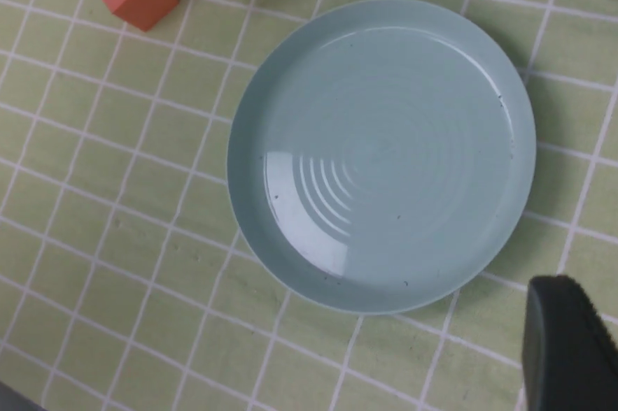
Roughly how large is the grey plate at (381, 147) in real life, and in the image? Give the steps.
Physical size ~ 18.3 cm
Edges: (381, 0), (381, 312)
Apparent size = 312 - 0 = 312 px
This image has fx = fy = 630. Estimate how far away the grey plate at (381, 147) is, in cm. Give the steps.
Distance from the camera = focal length * physical size / apparent size = 630 * 18.3 / 312 = 37.0 cm
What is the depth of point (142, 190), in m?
0.43
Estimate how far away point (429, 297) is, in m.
0.34
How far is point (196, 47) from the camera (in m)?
0.44
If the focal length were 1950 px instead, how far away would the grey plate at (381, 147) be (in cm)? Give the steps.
Distance from the camera = focal length * physical size / apparent size = 1950 * 18.3 / 312 = 114.4 cm
